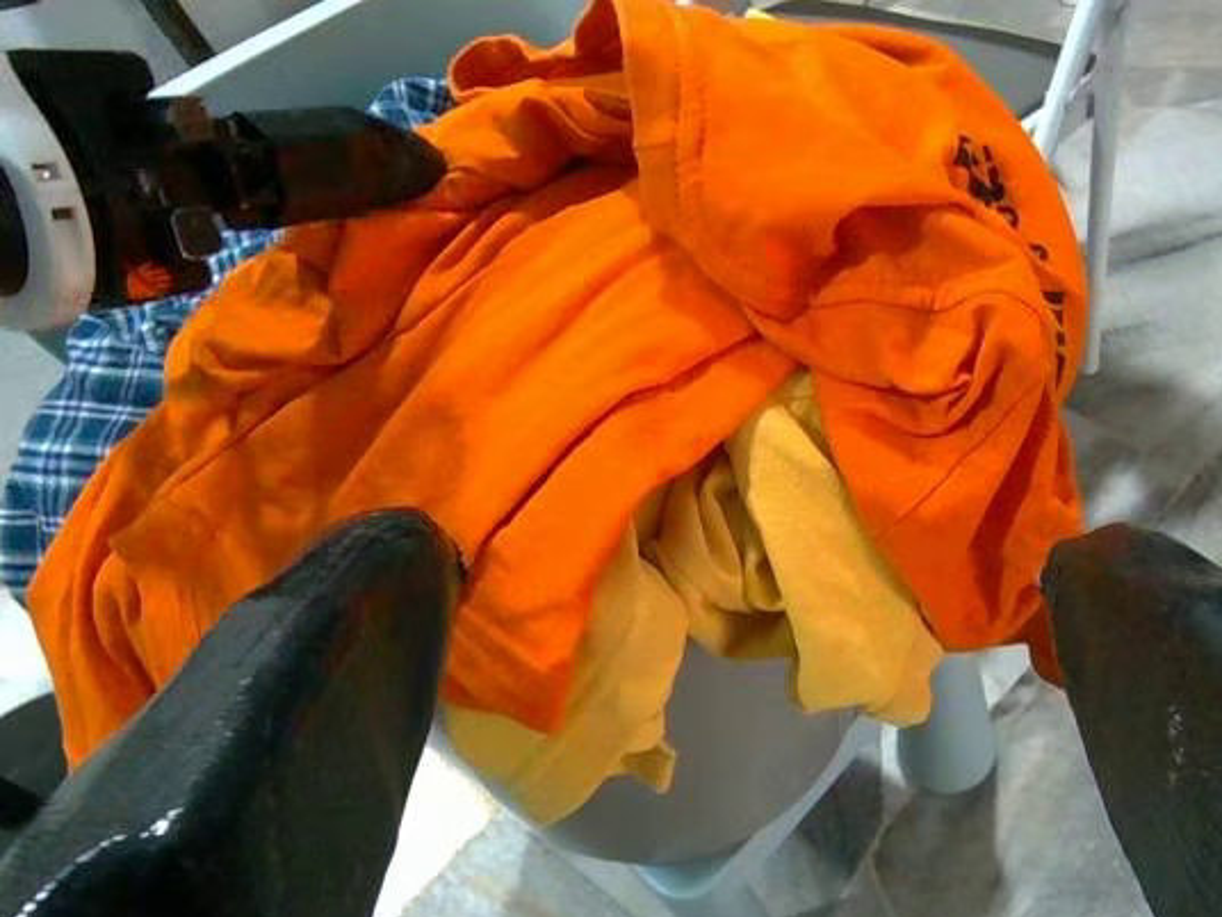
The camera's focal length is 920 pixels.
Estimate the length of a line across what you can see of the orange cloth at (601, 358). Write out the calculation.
True size ≈ 31.4 cm
Edge pixels: (115, 452), (1080, 267)
Apparent size = √((1080 - 115)² + (452 - 267)²) = 983 px
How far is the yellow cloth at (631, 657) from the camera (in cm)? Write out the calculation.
True size ≈ 12.4 cm
Edge pixels: (453, 743), (868, 543)
Apparent size = √((868 - 453)² + (743 - 543)²) = 461 px
Depth = focal length × true size / apparent size = 920 × 12.4 / 461 = 24.7 cm
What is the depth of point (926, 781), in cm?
80.7
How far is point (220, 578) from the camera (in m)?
0.266
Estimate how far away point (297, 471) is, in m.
0.267
